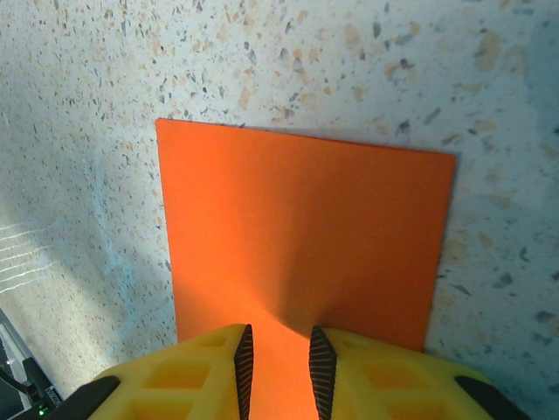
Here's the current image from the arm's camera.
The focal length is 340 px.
is it lined up with the sheet at (x=306, y=227) within 20 mm or not
(A) Yes
(B) No
(B) No
